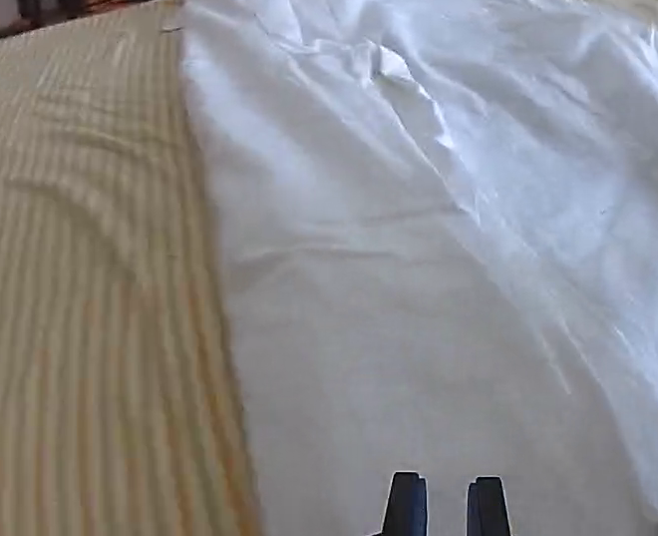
From this vantage point, how far off is the spot at pixel (424, 210) in cm? Return JSON. Answer: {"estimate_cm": 24.9}
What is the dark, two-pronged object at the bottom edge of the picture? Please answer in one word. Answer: Gripper
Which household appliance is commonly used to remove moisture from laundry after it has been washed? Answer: A tumble dryer
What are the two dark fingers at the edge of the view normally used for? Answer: Grasping objects
How far into the scene is the spot at pixel (203, 157), counting from the camera in cm? Return JSON. Answer: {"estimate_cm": 29.8}
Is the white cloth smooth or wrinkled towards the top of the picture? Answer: Wrinkled
